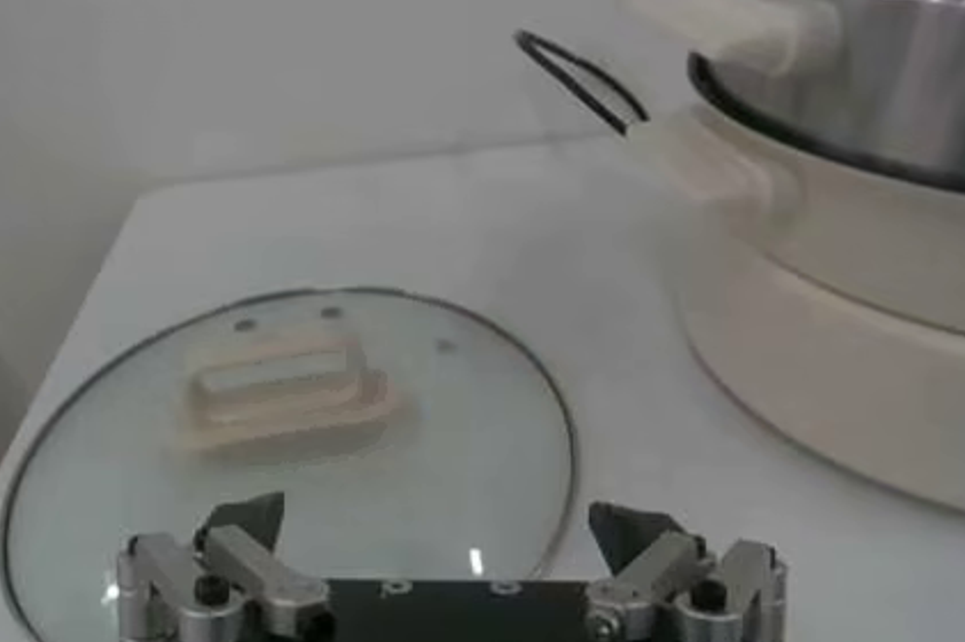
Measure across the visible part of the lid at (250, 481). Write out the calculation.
Real span: about 28.5 cm
Edge pixels: (0, 559), (554, 387)
Apparent span = sqrt((554 - 0)^2 + (559 - 387)^2) = 580 px
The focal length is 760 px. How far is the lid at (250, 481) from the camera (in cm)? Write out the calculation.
Distance = focal length * real span / apparent span = 760 * 28.5 / 580 = 37.3 cm
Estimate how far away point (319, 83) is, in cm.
61.4
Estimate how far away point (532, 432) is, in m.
0.383
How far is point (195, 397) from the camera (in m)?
0.362
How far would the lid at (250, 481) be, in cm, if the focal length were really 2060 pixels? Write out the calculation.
Distance = focal length * real span / apparent span = 2060 * 28.5 / 580 = 101.2 cm
